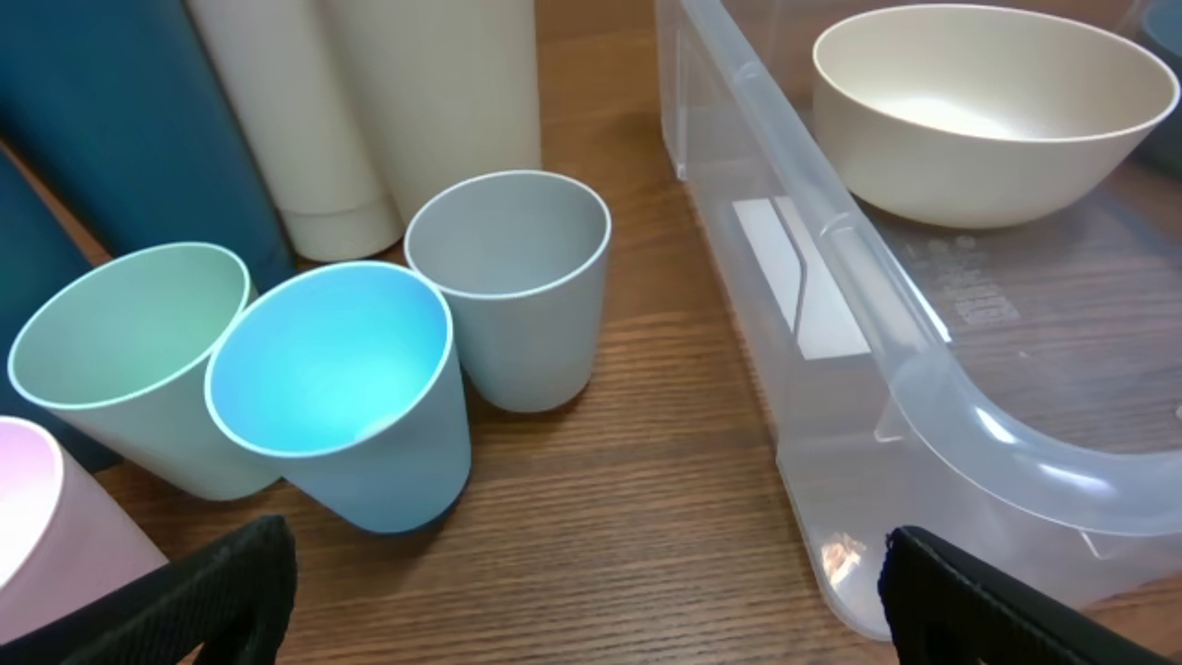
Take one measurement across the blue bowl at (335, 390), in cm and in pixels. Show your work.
Real span: about 7.3 cm
Edges: (296, 483), (433, 286)
Span in the image = sqrt((433 - 296)^2 + (483 - 286)^2) = 240 px
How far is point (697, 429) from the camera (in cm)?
25.6
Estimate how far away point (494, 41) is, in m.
0.225
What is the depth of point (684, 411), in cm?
26.3
